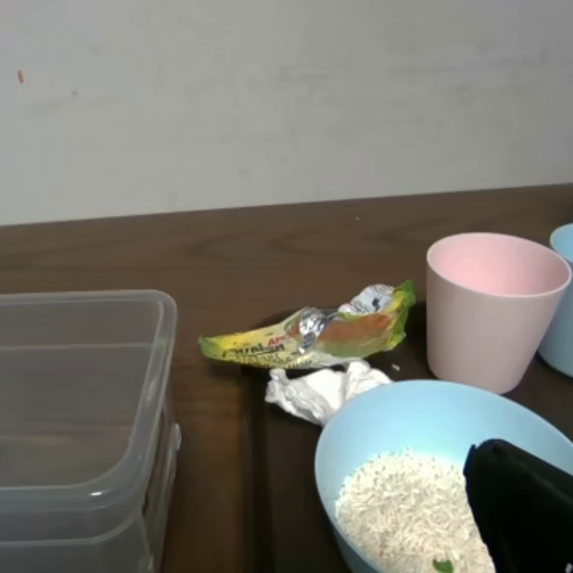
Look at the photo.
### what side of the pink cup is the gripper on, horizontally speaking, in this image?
left

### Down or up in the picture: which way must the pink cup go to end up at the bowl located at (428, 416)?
down

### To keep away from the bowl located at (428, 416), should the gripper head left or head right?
left

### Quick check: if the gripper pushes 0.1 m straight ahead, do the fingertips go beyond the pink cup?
no

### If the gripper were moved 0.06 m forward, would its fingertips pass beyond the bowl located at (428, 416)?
no

